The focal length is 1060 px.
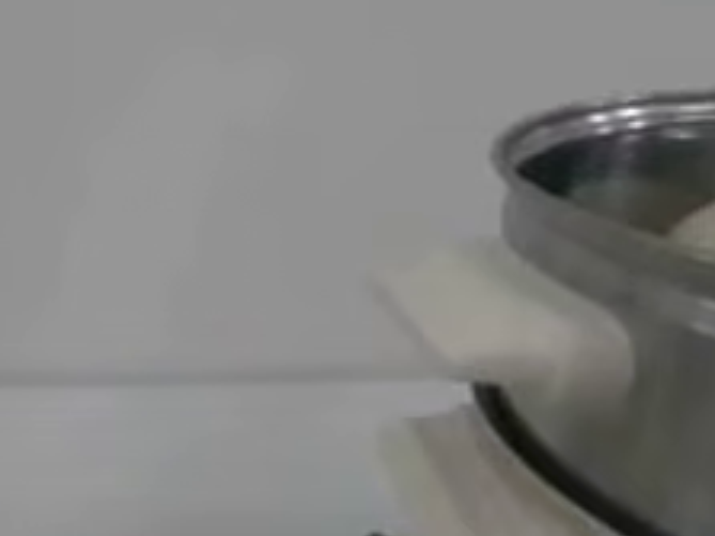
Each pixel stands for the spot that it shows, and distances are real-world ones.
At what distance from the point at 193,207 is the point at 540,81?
21.8cm

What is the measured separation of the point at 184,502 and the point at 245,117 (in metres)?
0.234

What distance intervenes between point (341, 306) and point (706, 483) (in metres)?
0.437

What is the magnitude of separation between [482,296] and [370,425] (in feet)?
1.150

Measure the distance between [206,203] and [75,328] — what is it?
4.64 inches

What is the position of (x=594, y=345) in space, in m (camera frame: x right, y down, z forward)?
(0.054, 0.018, 0.267)

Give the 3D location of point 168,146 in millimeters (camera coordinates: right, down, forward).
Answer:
(-116, -74, 637)

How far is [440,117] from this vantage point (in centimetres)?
66.0

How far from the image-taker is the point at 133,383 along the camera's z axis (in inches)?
26.10

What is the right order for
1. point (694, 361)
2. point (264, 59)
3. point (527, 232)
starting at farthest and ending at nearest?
point (264, 59) > point (527, 232) > point (694, 361)

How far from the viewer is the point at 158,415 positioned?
62.8 cm

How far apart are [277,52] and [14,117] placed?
0.533 feet

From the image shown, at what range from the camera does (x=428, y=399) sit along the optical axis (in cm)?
66.6

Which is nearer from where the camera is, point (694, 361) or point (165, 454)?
point (694, 361)

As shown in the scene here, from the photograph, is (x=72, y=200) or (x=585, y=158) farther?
(x=72, y=200)

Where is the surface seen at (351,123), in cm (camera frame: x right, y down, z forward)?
(-0.7, -8.6, 65.2)

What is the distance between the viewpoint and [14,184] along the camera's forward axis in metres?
0.627

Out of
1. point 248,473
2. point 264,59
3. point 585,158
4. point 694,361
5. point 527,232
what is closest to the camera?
point 694,361

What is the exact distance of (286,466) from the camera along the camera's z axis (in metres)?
0.582

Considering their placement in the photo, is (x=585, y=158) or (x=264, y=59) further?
(x=264, y=59)

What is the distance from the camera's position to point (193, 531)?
520mm

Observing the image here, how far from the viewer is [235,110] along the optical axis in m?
0.637

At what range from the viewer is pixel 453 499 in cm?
31.5
